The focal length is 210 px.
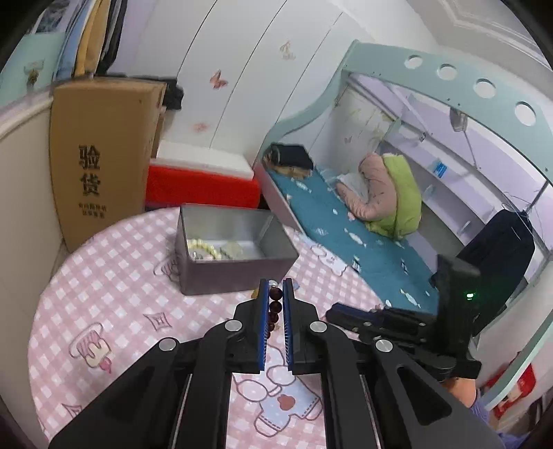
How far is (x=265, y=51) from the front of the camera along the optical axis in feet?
3.445

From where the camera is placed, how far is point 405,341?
0.151 metres

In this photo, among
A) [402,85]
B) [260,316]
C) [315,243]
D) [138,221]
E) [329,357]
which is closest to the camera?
[329,357]

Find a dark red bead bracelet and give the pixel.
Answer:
[275, 306]

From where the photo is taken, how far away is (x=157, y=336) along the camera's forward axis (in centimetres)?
18.2

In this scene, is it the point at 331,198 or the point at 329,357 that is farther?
the point at 331,198

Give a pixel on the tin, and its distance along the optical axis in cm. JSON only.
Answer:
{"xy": [238, 266], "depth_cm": 23.5}

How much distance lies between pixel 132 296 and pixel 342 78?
5.970ft

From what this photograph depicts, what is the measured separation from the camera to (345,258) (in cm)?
101.4

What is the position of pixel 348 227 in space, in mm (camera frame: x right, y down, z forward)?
(454, -29, 1320)

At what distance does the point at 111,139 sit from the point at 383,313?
88.9cm

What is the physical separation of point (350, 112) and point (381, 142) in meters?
0.571

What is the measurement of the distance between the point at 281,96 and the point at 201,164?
0.769 metres

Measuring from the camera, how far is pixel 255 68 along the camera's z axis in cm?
112.5

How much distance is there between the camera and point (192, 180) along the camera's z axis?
117.6cm

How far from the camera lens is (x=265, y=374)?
0.661ft

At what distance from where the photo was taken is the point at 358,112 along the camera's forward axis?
1.597 meters

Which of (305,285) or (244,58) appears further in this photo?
(244,58)

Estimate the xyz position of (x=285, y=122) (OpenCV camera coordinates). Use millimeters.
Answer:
(58, -827, 1478)
